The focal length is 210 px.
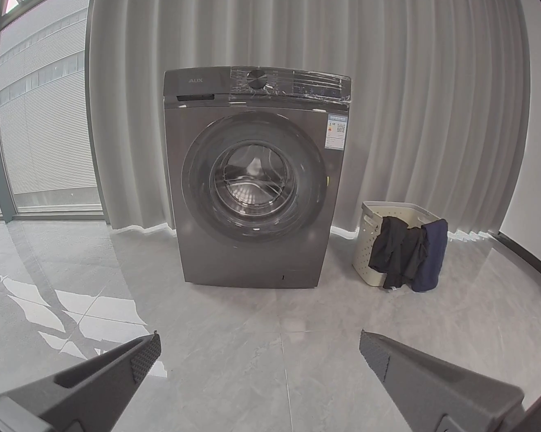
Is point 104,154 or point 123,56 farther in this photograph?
point 104,154

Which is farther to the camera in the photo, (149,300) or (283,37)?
(283,37)

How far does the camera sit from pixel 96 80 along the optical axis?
88.0cm

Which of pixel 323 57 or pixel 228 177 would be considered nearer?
pixel 228 177

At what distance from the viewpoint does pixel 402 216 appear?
1.086 metres

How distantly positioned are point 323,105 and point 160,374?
970 mm

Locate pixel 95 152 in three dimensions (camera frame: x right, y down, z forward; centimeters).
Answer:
(-112.7, -43.2, 110.1)

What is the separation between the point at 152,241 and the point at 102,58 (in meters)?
1.172

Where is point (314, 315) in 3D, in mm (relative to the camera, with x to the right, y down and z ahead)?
(179, 389, 786)

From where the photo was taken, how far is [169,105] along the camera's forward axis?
1.941 feet

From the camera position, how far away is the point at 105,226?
133.4cm

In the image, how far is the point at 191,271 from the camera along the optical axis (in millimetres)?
849

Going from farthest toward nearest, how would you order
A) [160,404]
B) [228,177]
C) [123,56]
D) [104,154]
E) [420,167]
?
[420,167] > [104,154] > [123,56] > [228,177] > [160,404]

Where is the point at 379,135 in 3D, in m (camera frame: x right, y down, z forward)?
(0.695, -0.517, 1.251)

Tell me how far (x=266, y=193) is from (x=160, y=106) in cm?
82.8

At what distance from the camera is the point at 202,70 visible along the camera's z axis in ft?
1.834

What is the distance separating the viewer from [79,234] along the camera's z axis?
47.15 inches

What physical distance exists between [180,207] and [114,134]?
836mm

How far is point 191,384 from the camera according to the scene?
488 millimetres

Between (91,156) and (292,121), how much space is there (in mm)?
1399

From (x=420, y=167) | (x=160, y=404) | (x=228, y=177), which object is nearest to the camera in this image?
(x=160, y=404)

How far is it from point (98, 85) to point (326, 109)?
4.168ft

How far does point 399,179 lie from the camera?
52.72 inches
